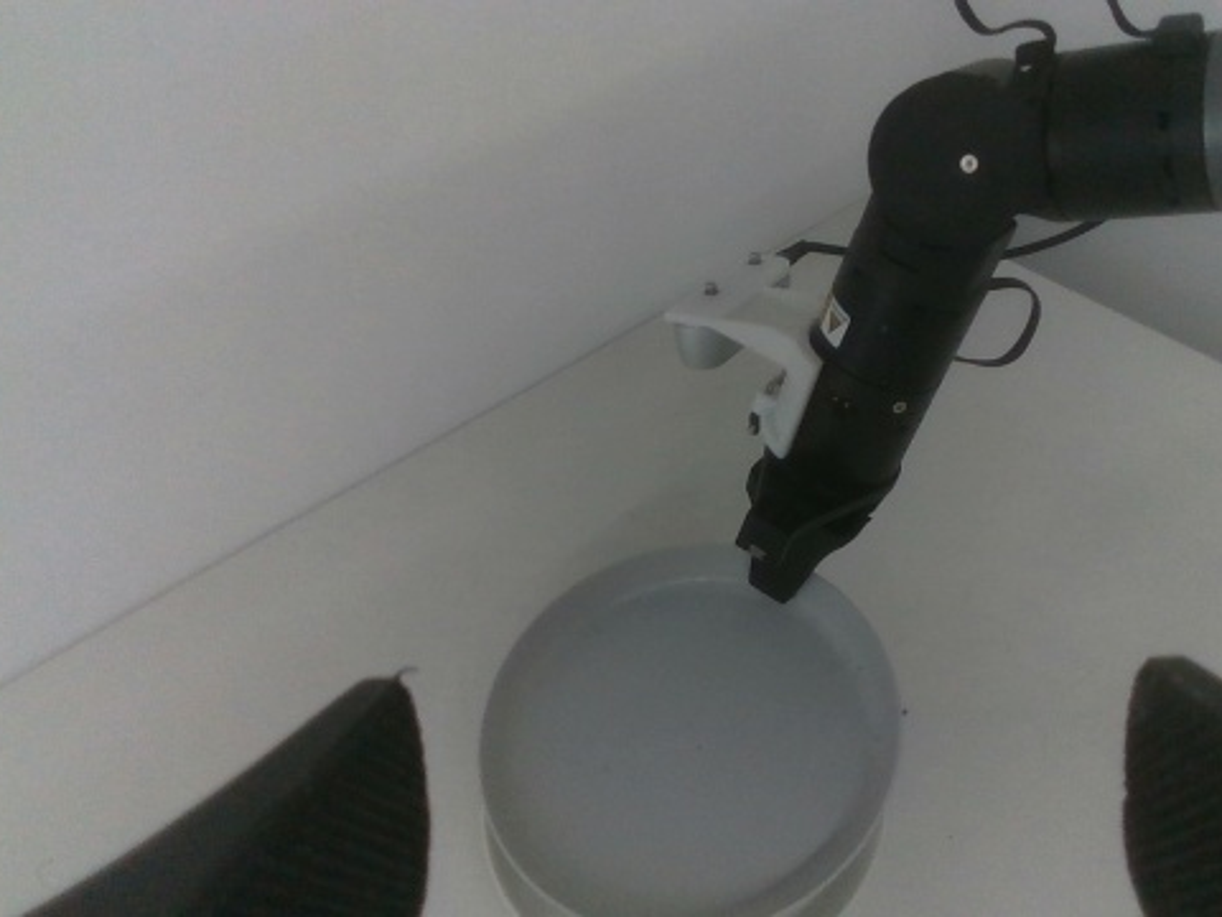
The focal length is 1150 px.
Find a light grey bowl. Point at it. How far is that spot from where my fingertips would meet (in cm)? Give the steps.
Where the fingertips would meet: at (773, 759), depth: about 11.9 cm
Light grey bowl: at (693, 722), depth: about 52.0 cm
Ahead = object depth - fingertip depth = 52.0 - 11.9 = 40.1 cm
Right of the fingertips: about -2.2 cm
Down from the fingertips: about 8.7 cm
Total distance = sqrt(ahead^2 + right^2 + down^2) = sqrt(40.1^2 + (-2.2)^2 + 8.7^2) = 41.1 cm
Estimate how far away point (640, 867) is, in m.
0.461
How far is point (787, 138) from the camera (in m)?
0.840
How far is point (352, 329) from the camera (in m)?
0.653
